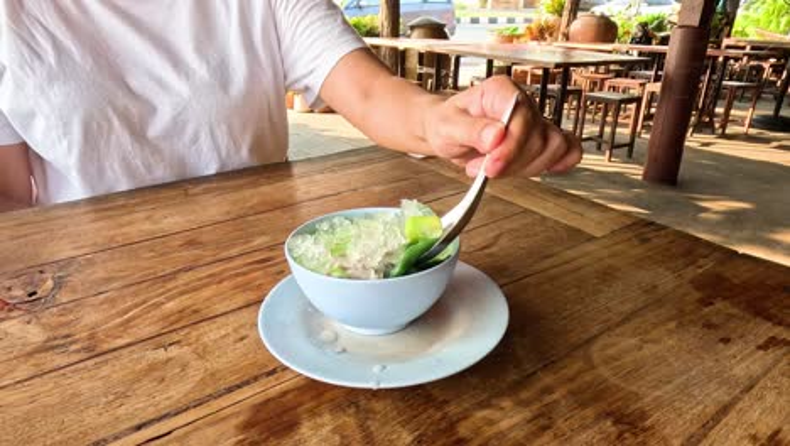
From one end to the other, the white saucer is roughly 16.0 cm.
For the white ceramic bowl at column 373, row 293, the width is 9.3 cm.
The real-world distance between the white saucer at column 394, row 352 and the white ceramic bowl at column 373, row 293 is approximately 4.8 cm.
